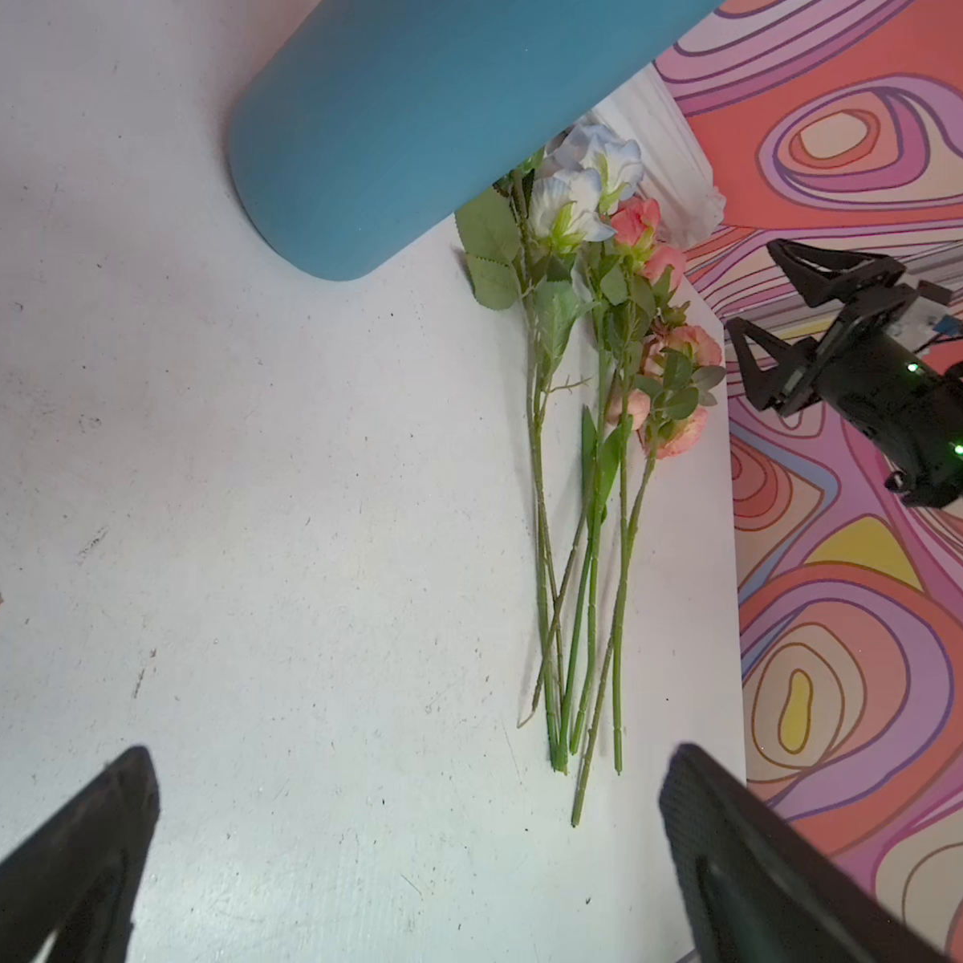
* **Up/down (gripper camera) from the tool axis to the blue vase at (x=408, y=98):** up
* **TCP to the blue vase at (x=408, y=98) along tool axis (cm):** 17.1
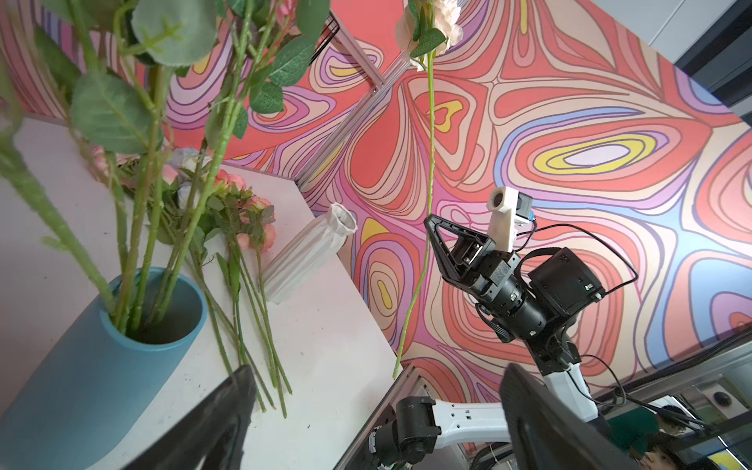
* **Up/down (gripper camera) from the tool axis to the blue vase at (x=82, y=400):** down
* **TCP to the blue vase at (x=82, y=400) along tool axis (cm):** 6.0
